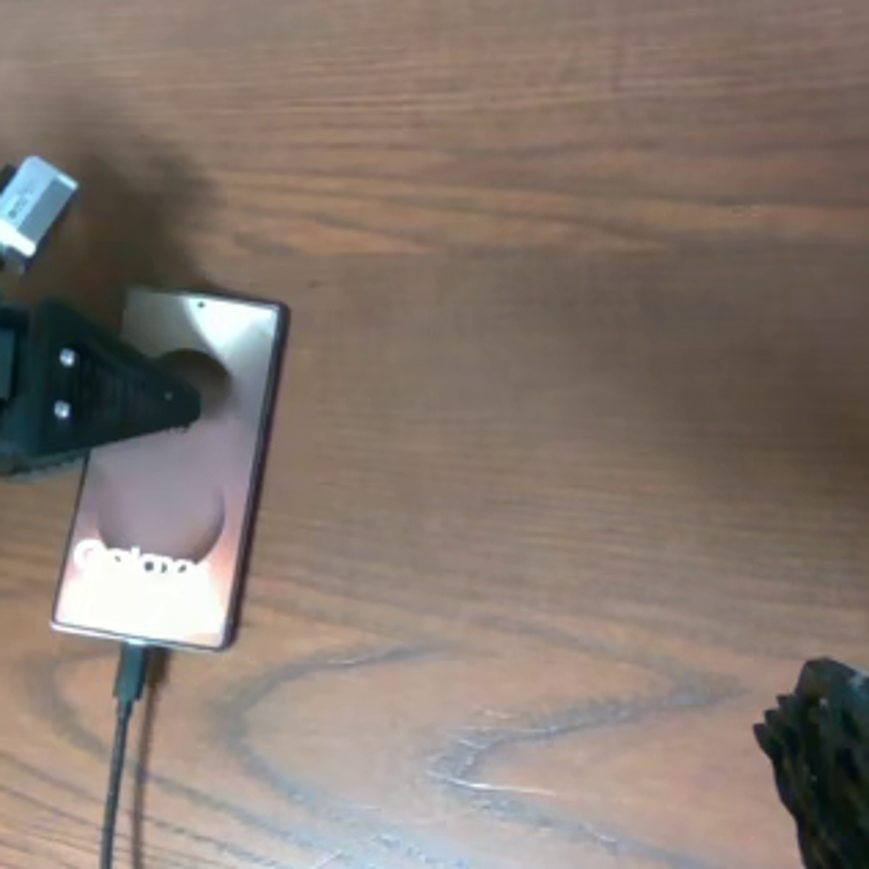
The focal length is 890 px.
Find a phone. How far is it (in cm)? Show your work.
Pixel: (171, 481)
Opposite edges: (141, 638), (202, 293)
Size in pixels = √((202 − 141)² + (638 − 293)²) = 350 px
Actual size ≈ 16.8 cm
Distance from the camera = focal length × actual size ÷ size in pixels = 890 × 16.8 ÷ 350 = 42.7 cm
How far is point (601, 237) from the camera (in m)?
0.391
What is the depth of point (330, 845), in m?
0.345
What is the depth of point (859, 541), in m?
0.320
